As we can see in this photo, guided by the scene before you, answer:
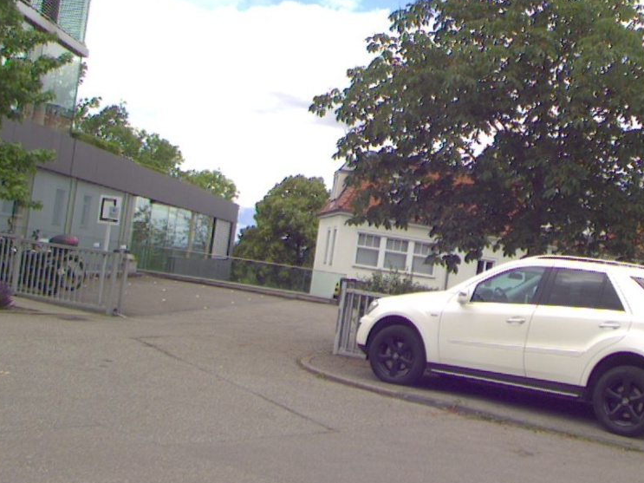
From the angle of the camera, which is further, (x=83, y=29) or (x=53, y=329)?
(x=83, y=29)

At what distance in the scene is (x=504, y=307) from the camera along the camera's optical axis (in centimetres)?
975

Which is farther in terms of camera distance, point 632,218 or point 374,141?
point 374,141

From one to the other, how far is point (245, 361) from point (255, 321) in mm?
8074

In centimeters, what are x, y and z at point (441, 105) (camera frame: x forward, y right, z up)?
(1366, 194, 211)

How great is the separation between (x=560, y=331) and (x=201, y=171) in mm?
68469

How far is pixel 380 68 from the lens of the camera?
1324 cm

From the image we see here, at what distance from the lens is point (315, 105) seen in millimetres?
15558

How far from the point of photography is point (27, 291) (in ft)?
54.9

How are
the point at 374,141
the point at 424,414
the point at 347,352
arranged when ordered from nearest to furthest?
the point at 424,414, the point at 347,352, the point at 374,141

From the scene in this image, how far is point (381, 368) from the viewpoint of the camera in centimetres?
1055

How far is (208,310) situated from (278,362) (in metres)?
9.55

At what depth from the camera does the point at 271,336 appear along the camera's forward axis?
1598 centimetres

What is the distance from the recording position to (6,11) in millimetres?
14498

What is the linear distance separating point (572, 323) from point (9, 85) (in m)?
9.18

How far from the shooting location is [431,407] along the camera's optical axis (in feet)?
30.5

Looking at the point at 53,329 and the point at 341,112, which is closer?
the point at 53,329

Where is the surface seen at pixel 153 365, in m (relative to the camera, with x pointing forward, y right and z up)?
(10.22, -1.94, -1.40)

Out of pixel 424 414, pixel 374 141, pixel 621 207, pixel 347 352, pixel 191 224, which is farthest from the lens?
pixel 191 224

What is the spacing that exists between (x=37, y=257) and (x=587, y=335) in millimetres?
11208

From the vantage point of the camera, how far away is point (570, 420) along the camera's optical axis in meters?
9.30

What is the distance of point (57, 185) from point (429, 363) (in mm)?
18026

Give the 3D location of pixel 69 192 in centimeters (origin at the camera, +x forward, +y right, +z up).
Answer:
(2667, -749, 140)
